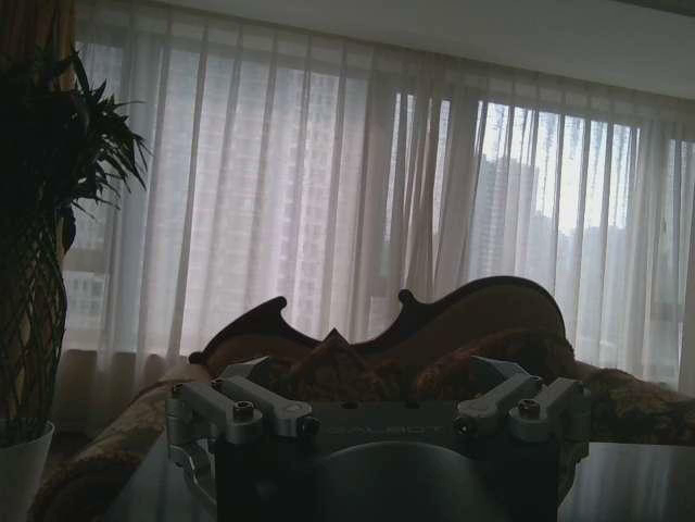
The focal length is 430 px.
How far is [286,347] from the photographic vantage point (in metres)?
1.71

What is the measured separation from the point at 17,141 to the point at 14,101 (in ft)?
0.46

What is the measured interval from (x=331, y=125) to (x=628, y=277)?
210.8 cm

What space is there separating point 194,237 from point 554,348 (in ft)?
5.95

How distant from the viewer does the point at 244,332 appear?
1.74m

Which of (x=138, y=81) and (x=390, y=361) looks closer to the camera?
(x=390, y=361)

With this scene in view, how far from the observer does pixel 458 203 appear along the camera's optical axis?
2.55 meters

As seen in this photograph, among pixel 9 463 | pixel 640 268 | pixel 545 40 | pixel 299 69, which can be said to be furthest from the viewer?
pixel 640 268

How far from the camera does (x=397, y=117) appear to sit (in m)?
2.47

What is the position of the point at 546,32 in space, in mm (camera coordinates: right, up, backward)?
(927, 1088, -1972)

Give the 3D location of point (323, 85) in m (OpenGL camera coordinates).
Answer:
(-0.144, 1.011, -2.393)

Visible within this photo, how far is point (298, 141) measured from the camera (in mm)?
2371

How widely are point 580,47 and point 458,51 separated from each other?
0.59m

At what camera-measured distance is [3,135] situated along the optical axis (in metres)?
1.36

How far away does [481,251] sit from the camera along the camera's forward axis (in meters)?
2.57

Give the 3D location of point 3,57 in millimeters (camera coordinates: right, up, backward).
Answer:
(-1585, 954, -1944)

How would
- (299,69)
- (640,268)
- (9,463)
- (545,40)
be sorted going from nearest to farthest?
(9,463) → (545,40) → (299,69) → (640,268)

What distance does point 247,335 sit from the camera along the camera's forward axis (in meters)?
1.73

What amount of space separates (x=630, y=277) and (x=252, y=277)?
2373mm

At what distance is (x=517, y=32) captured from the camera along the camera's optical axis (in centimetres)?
200.5

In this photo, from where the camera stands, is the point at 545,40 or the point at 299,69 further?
the point at 299,69

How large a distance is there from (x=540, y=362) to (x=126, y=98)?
234.4 cm
